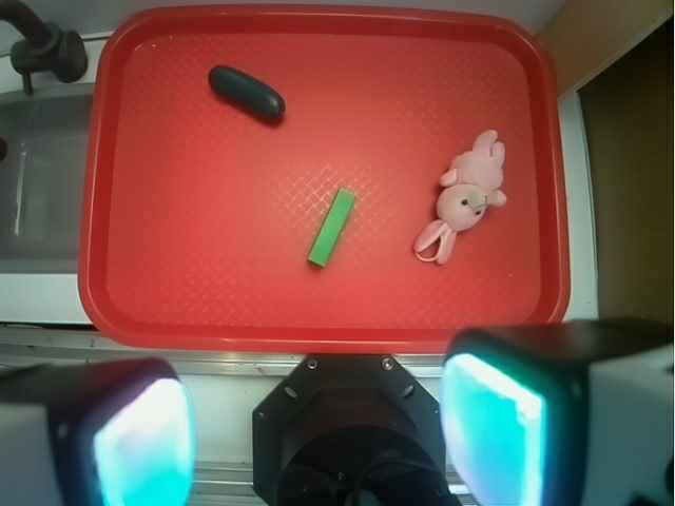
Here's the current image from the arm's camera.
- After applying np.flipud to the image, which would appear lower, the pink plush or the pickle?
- The pickle
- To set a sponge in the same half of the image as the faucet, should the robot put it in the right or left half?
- Left
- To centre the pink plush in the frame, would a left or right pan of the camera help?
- Right
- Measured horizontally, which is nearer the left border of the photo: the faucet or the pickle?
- The faucet
